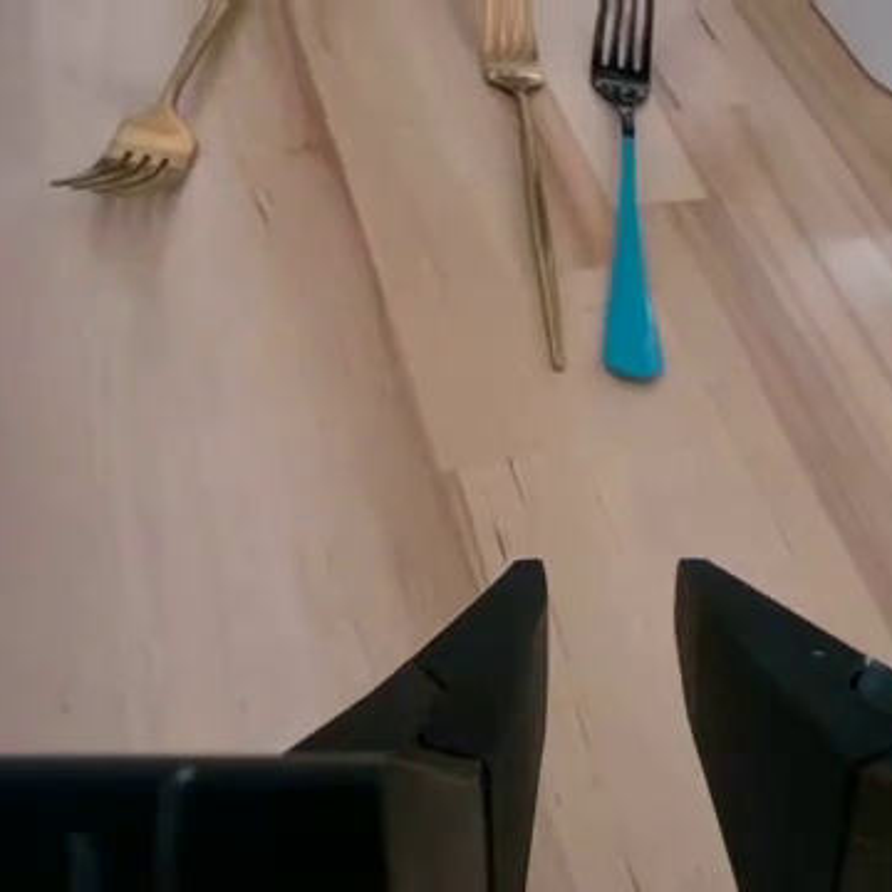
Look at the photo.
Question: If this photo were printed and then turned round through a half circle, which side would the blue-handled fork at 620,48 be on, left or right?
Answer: left

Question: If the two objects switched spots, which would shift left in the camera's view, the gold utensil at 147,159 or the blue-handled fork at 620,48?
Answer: the blue-handled fork

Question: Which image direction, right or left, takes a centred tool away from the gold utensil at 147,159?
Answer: right

